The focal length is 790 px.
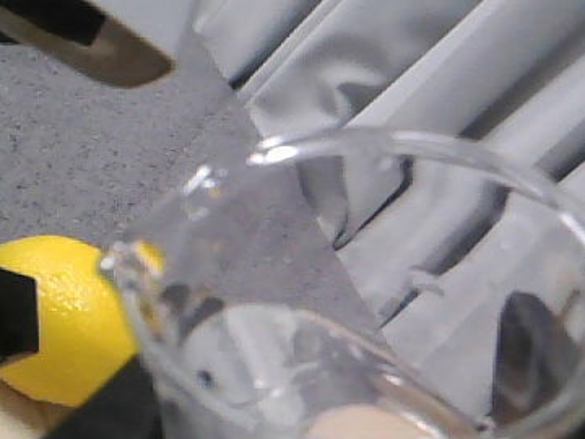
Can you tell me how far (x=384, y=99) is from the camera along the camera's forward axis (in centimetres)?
70.7

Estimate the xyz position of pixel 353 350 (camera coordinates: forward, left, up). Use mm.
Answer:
(109, -8, -17)

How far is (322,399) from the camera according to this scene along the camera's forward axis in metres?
0.103

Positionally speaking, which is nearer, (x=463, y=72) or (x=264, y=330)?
(x=264, y=330)

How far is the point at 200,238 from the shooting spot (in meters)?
0.095

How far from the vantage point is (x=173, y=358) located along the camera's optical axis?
0.318 feet

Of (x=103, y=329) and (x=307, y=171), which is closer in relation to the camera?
(x=307, y=171)

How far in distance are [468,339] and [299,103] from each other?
69.2cm

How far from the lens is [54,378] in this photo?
1.111ft

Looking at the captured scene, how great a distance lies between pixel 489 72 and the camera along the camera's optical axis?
2.145ft

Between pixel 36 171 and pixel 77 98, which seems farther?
pixel 77 98

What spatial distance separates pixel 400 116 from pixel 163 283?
60.5 cm

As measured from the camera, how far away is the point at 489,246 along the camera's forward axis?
0.413 ft

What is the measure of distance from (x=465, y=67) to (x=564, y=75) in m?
0.083

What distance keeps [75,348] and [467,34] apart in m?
0.433

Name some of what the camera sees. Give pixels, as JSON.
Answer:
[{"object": "clear glass beaker", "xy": [377, 301]}]

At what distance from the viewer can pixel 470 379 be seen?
4.08 inches

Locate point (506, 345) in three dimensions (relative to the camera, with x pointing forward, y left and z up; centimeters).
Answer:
(11.2, -3.0, -1.8)
